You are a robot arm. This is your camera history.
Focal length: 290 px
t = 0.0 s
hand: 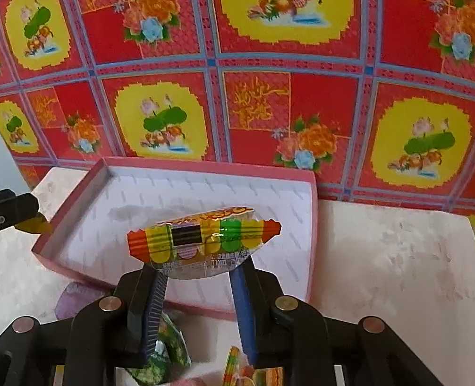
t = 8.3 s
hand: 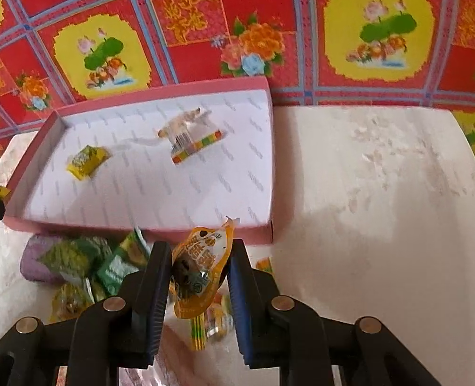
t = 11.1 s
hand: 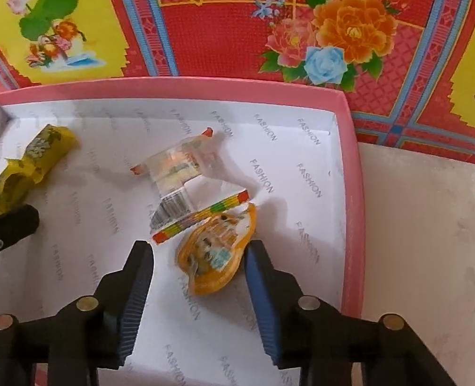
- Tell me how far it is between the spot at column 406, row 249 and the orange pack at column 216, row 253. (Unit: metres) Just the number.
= 0.102
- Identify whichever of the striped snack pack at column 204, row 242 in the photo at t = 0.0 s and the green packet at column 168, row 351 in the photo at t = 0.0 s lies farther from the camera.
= green packet
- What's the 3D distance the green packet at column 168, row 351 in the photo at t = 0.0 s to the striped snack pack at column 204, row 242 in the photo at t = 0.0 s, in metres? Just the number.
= 0.141
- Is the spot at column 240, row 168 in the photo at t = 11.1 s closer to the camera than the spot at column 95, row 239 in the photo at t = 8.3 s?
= yes
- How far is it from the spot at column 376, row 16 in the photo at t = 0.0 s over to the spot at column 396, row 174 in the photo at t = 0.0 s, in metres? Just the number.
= 0.171
